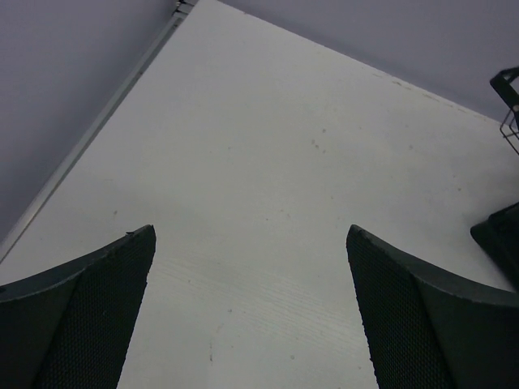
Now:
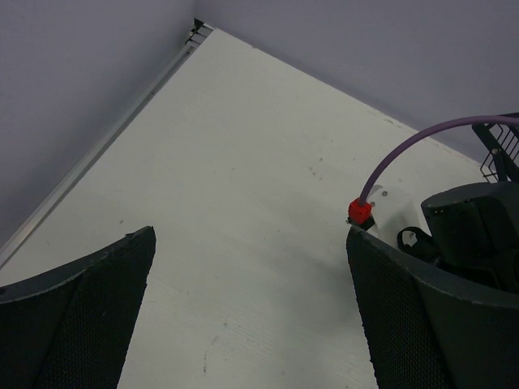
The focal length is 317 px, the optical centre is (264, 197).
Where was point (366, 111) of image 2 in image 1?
[371, 74]
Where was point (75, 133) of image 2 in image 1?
[60, 122]
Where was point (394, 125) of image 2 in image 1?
[403, 87]
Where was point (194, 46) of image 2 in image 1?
[181, 17]
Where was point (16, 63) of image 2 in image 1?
out of view
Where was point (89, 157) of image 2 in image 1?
[78, 147]
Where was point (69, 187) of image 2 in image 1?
[60, 180]
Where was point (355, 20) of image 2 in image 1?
out of view
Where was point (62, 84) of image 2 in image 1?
[36, 71]
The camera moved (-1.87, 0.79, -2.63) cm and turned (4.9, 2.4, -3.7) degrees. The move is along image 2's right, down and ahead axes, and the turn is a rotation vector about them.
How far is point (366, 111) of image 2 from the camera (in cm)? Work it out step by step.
Same point in image 1: (371, 74)
Lens distortion: small
Without the rotation = (371, 74) rotated by (-4.9, -2.4, 3.7) degrees = (360, 112)
Parallax in x = 360 - 366 = -6 px, too small to triangulate
Estimated depth ≈ 66.3 cm
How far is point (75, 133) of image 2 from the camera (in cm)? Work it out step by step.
Same point in image 1: (60, 122)
Lens distortion: small
Without the rotation = (60, 122) rotated by (-4.9, -2.4, 3.7) degrees = (49, 135)
Parallax in x = 49 - 75 = -26 px
Pixels from centre = 49 - 264 = -215 px
Depth = (focal length · move right - pixels from centre · move ahead) / parallax = (317 · (-1.87) - (-215) · (-2.63)) / (-26) = (-592.79 - 565.45) / (-26) = -1158.24 / (-26) = 44.5 cm
